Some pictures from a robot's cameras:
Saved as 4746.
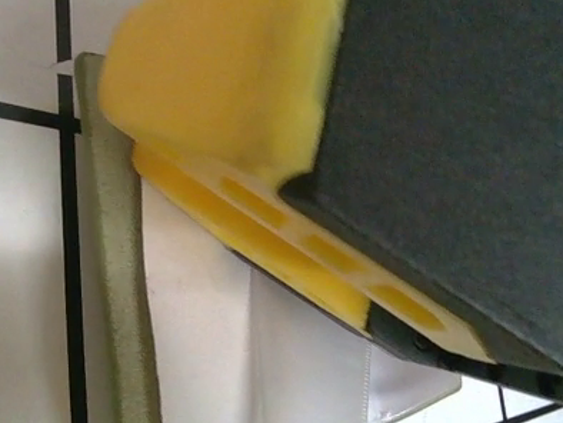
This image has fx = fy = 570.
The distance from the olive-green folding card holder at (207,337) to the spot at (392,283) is 9 centimetres.
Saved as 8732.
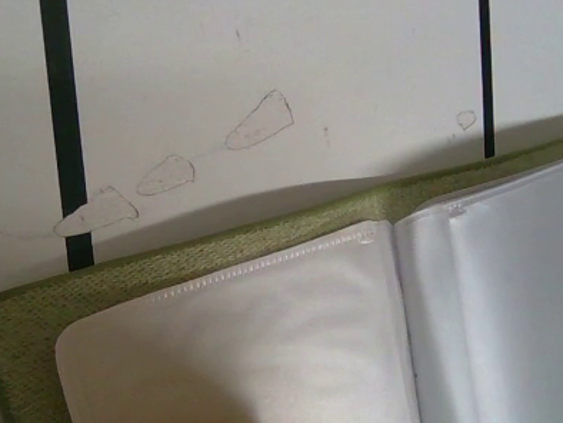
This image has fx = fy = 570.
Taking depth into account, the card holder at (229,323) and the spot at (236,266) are 1 centimetre apart.
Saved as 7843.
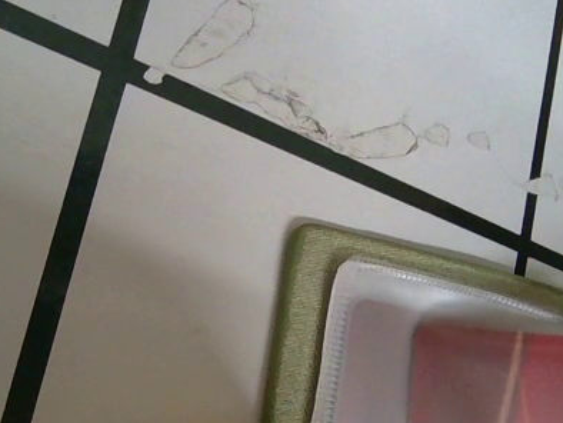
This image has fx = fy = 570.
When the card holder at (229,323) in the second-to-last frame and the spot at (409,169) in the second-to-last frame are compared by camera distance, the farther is the spot at (409,169) in the second-to-last frame.
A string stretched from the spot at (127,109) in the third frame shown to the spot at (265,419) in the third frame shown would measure 6 centimetres.
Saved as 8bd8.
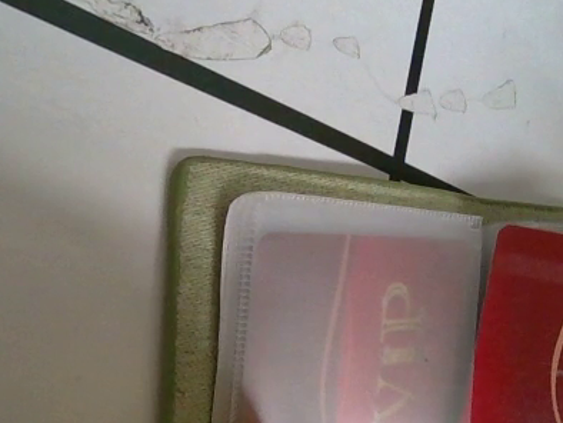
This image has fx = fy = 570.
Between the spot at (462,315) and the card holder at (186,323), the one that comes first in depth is the card holder at (186,323).
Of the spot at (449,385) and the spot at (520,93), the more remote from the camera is the spot at (520,93).
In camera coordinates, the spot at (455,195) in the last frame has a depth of 13 centimetres.
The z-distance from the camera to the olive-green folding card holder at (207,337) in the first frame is 14 centimetres.
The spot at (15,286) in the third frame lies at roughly 8 centimetres from the camera.
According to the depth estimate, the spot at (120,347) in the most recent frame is 8 centimetres from the camera.
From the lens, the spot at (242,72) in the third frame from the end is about 10 centimetres away.
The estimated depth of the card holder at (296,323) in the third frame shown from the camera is 10 centimetres.
